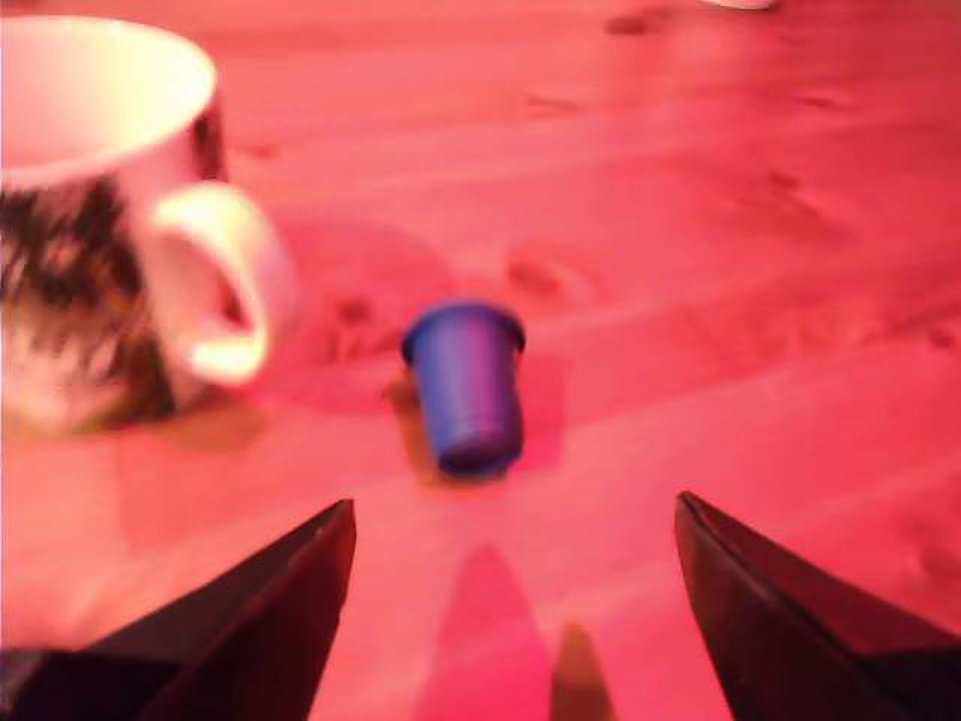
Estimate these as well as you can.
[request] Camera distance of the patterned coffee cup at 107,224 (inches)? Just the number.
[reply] 5.7
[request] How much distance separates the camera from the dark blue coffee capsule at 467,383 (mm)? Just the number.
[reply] 175
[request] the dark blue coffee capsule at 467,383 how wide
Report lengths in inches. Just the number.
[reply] 1.1
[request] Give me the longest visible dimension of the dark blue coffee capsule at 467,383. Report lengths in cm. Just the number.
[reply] 4.7
